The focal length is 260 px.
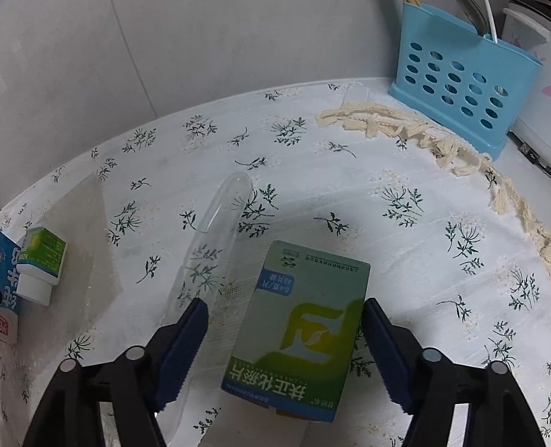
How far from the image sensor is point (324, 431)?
0.343ft

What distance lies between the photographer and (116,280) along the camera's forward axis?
170mm

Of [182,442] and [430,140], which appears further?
[430,140]

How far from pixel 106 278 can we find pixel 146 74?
0.228 meters

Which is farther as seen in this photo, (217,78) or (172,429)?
(217,78)

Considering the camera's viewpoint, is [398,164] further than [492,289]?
Yes

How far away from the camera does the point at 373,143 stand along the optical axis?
0.221 m

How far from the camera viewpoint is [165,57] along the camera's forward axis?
0.740 feet

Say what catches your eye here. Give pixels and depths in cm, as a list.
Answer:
- green medicine box [301,333]: 9.7 cm
- white flower-print tablecloth [363,184]: 19.4 cm

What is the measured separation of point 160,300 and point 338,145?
0.195m

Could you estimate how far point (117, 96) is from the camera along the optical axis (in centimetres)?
24.2

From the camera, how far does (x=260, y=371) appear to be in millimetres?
90

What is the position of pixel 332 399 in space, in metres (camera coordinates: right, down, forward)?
(0.022, 0.068, 0.080)

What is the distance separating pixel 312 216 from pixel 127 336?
160mm

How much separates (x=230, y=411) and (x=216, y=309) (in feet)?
0.216

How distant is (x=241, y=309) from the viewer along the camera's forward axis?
0.495 feet

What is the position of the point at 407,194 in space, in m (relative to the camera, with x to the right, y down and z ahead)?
(0.105, -0.025, 0.185)

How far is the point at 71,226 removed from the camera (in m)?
0.208
